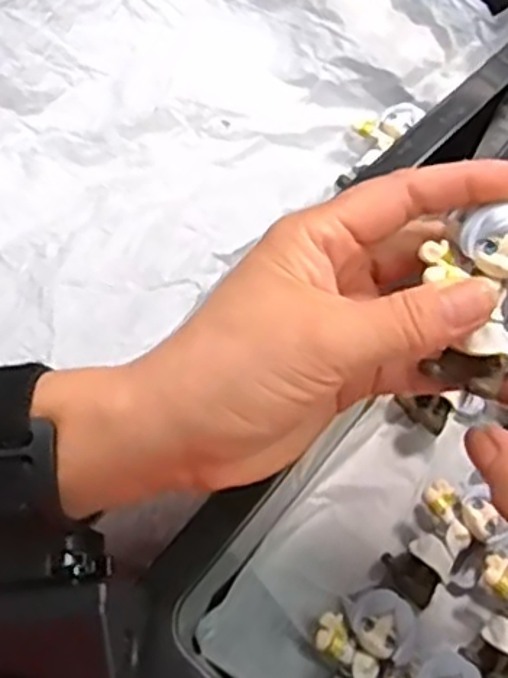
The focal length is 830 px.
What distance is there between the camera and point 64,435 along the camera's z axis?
0.241 metres

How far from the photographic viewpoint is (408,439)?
404 millimetres

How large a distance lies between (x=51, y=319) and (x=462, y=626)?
0.720 ft

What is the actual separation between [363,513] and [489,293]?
16.9 centimetres

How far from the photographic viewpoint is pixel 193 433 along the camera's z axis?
23.5 centimetres

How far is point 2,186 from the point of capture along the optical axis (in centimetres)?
43.1

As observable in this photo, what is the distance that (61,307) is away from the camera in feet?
1.211

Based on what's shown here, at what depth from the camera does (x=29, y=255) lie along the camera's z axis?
1.284 ft

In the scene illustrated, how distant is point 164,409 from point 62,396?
33mm

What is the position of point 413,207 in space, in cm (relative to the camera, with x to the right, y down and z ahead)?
(5.0, -4.1, 25.6)

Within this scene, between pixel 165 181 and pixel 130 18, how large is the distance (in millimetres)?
111

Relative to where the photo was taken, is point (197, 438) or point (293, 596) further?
point (293, 596)

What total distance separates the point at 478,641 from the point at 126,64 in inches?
13.23

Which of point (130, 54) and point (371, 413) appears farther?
point (130, 54)

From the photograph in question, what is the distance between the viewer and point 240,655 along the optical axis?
36.8cm

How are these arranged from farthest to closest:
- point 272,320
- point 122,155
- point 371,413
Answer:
point 122,155 > point 371,413 > point 272,320

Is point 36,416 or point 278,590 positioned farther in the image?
point 278,590

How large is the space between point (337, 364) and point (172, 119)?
9.92 inches

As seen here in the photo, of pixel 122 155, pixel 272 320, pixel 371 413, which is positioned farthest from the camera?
pixel 122 155

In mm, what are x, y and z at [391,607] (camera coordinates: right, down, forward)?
(55, 106, 355)

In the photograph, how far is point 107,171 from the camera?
437 millimetres

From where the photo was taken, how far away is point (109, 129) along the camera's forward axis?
0.444 meters

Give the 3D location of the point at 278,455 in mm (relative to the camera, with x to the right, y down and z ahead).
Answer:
(8, 35, 266)
